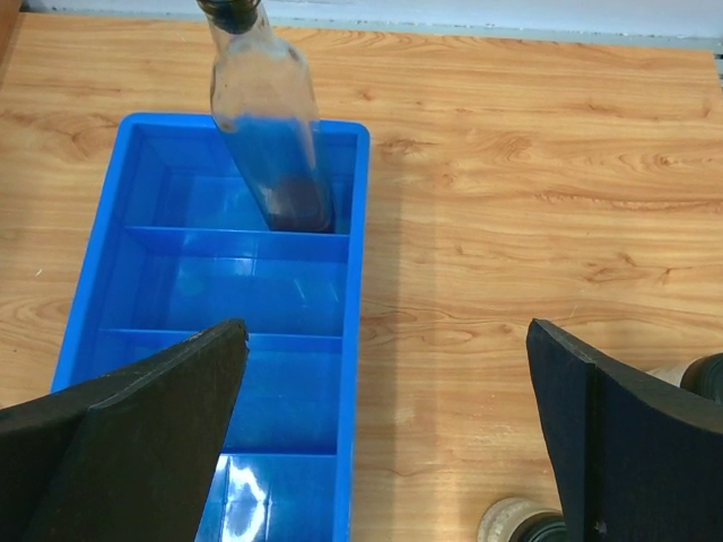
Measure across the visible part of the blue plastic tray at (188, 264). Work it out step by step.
Actual size ~ 19.6 cm
Edges: (69, 320), (358, 335)
Size in the image = sqrt((358 - 69)**2 + (335 - 320)**2) = 289 px
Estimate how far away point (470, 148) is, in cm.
49.3
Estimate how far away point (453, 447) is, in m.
0.395
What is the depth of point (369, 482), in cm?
38.3
